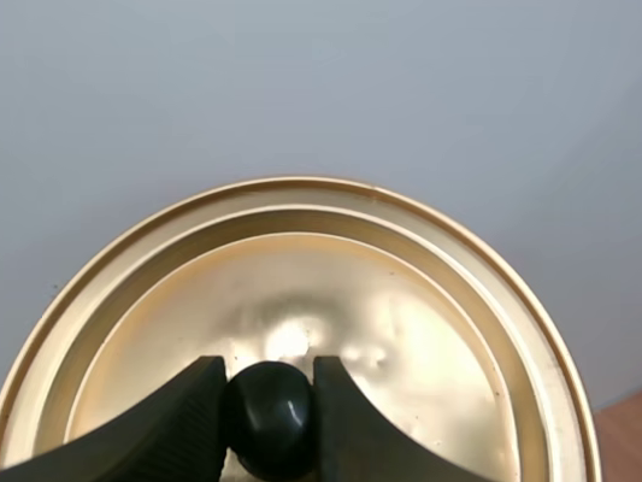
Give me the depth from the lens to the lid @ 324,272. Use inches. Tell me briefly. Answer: The lid @ 324,272 sits 6.2 in from the camera.
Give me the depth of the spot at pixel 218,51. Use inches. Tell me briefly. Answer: The spot at pixel 218,51 sits 8.4 in from the camera.
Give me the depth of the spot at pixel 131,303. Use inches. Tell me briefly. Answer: The spot at pixel 131,303 sits 6.1 in from the camera.
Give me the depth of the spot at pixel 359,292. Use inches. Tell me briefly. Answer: The spot at pixel 359,292 sits 6.1 in from the camera.
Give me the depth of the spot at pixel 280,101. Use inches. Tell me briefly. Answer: The spot at pixel 280,101 sits 9.2 in from the camera.
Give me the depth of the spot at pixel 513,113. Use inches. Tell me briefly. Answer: The spot at pixel 513,113 sits 11.3 in from the camera.
